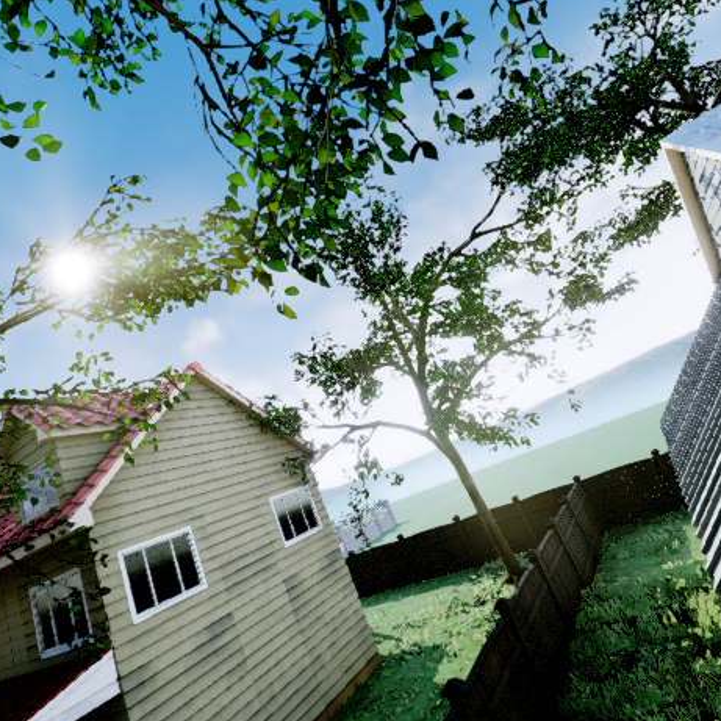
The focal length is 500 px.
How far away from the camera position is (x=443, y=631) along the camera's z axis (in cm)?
1618

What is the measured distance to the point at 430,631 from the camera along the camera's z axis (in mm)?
16604

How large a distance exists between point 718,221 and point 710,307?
9.09 ft

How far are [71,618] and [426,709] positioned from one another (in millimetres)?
7806

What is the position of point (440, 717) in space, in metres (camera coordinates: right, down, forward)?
(1.53, 7.33, 11.20)

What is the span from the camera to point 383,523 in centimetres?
5143

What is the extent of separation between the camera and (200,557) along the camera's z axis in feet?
38.4

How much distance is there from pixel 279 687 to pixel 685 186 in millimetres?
15660

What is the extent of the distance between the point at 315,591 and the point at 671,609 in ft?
27.6

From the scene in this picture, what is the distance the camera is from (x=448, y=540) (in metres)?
22.9

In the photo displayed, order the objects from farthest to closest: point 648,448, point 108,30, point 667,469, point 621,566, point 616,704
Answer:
point 648,448 > point 667,469 > point 621,566 > point 616,704 > point 108,30

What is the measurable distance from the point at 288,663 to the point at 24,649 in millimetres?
5933

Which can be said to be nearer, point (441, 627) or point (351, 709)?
point (351, 709)

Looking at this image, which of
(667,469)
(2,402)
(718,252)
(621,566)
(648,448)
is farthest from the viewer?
(648,448)

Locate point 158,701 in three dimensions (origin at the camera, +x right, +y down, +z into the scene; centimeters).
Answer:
(-388, 639, 958)

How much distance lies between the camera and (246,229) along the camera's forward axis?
12.6 ft

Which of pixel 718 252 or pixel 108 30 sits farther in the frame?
pixel 718 252

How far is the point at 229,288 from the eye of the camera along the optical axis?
4.05m

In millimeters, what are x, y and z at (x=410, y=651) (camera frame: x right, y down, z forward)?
(1280, 8249, 15230)

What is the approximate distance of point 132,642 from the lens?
960cm

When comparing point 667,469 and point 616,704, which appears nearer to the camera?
point 616,704

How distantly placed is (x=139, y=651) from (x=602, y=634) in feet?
30.6

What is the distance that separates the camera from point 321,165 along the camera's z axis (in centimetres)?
463
